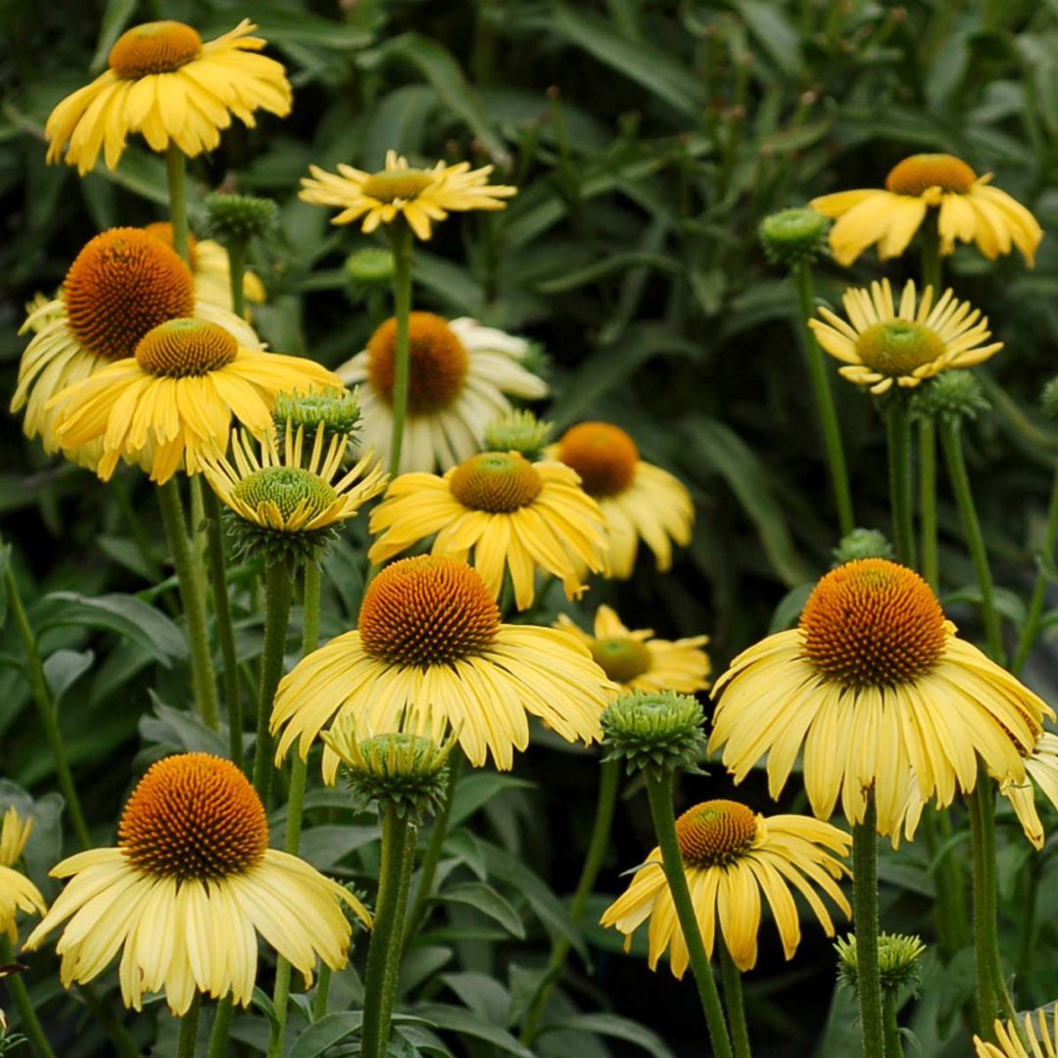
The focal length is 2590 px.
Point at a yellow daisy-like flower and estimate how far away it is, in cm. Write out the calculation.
Pixel: (194, 893)
Edge pixels: (57, 899), (353, 896)
Span in the image = √((353 − 57)² + (899 − 896)²) = 296 px
Real span ≈ 7.1 cm
Distance = focal length × real span ÷ span in the image = 2590 × 7.1 ÷ 296 = 62.1 cm
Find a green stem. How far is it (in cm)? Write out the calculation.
Pixel: (580, 894)
Edge pixels: (527, 1046), (616, 761)
Span in the image = √((616 − 527)² + (1046 − 761)²) = 299 px
Real span ≈ 10.2 cm
Distance = focal length × real span ÷ span in the image = 2590 × 10.2 ÷ 299 = 88.4 cm
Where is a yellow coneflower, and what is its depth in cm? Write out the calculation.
Pixel: (442, 670)
Edge pixels: (293, 670), (604, 676)
Span in the image = √((604 − 293)² + (676 − 670)²) = 311 px
Real span ≈ 7.9 cm
Distance = focal length × real span ÷ span in the image = 2590 × 7.9 ÷ 311 = 65.8 cm
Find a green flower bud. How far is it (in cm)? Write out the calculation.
Pixel: (393, 768)
Edge pixels: (320, 737), (446, 789)
Span in the image = √((446 − 320)² + (789 − 737)²) = 136 px
Real span ≈ 3.1 cm
Distance = focal length × real span ÷ span in the image = 2590 × 3.1 ÷ 136 = 59.0 cm
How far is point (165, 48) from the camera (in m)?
0.845
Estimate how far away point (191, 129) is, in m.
0.816
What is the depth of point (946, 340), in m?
0.828
